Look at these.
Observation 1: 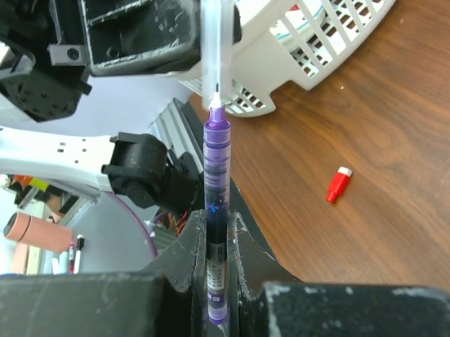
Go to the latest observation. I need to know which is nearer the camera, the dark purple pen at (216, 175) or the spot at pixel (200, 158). the dark purple pen at (216, 175)
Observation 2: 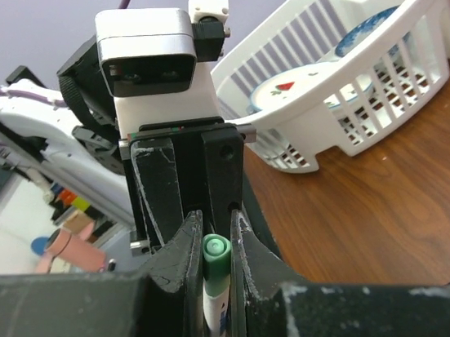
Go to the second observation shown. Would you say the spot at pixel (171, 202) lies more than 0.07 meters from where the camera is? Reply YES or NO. YES
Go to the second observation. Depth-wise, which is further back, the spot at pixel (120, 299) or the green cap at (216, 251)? the green cap at (216, 251)
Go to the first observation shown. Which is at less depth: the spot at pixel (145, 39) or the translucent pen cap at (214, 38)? the translucent pen cap at (214, 38)
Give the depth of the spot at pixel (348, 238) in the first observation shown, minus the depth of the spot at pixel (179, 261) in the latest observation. 0.235 meters
